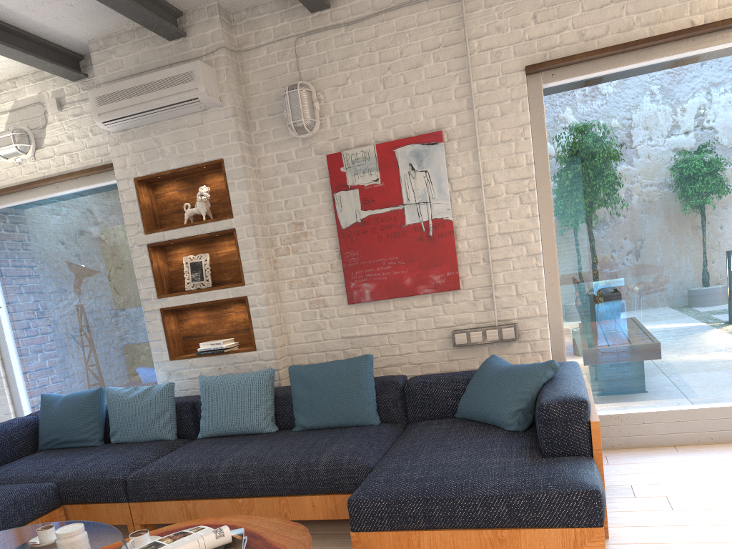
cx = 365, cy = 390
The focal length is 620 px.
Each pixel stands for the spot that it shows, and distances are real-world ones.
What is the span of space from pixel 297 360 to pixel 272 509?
140 cm

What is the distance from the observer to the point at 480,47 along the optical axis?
11.8 feet

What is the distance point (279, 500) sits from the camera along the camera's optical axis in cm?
318

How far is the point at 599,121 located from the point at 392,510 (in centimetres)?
263

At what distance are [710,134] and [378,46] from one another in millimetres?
1978

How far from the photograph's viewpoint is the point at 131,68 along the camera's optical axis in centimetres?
404

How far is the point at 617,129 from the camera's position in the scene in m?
3.59

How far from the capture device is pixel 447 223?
151 inches

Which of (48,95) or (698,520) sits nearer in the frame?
(698,520)

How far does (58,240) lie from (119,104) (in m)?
1.36

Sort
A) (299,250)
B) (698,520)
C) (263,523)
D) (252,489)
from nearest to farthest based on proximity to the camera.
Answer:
1. (263,523)
2. (698,520)
3. (252,489)
4. (299,250)

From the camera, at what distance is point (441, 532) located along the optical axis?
249cm

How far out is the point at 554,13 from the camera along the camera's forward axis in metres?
3.47

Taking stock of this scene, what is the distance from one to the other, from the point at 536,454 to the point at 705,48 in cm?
245

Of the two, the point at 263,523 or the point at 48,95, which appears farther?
the point at 48,95

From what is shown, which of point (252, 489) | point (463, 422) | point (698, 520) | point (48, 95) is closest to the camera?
point (698, 520)

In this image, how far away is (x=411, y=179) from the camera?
3.83 m

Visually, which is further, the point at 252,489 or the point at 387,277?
the point at 387,277

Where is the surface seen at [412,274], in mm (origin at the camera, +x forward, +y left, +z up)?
(3955, -297, 740)

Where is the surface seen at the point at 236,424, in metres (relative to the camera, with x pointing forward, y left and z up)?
(3.82, 0.79, -0.21)

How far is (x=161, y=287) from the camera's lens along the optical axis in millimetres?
4362

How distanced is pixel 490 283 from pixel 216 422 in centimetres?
190

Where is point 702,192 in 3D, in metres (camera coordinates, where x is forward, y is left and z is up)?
(3.54, -1.91, 1.12)
